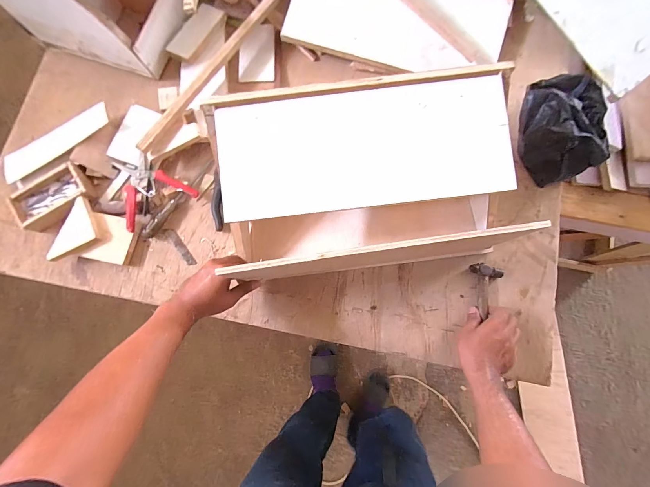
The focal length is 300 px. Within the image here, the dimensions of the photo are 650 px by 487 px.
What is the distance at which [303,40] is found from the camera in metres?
0.669

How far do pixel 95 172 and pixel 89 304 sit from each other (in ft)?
3.169

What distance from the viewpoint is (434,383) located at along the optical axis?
48.03 inches

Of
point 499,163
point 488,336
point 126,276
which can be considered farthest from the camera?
point 126,276

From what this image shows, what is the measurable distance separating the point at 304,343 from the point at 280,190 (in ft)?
3.136

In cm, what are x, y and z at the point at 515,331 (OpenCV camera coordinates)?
(33.2, 15.4, 52.3)

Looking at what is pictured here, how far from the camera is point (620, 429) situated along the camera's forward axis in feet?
3.804

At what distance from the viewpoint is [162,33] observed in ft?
2.084

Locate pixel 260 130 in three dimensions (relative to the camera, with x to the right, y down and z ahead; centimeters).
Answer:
(-10.0, -17.6, 46.7)

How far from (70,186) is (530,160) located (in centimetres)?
93.8

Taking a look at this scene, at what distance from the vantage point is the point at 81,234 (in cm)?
60.0

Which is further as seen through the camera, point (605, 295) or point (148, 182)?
point (605, 295)

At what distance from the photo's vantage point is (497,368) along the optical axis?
493mm

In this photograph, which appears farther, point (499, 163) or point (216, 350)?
point (216, 350)

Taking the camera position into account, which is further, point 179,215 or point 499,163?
point 179,215

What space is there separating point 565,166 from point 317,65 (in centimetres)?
55.6

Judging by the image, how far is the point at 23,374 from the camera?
46.38 inches

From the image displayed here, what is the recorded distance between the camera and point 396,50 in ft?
2.109

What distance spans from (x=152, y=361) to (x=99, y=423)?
91 millimetres

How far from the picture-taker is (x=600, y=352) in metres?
1.223

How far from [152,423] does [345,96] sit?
56.08 inches

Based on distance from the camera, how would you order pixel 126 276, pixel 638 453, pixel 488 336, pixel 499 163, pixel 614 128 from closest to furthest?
1. pixel 499 163
2. pixel 488 336
3. pixel 126 276
4. pixel 614 128
5. pixel 638 453

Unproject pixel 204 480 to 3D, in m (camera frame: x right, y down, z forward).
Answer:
(-0.470, 0.928, 1.175)
